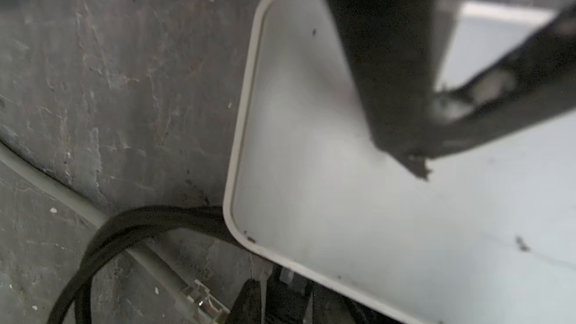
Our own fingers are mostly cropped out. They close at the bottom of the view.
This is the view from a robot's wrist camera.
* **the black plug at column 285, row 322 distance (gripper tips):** 0.006 metres
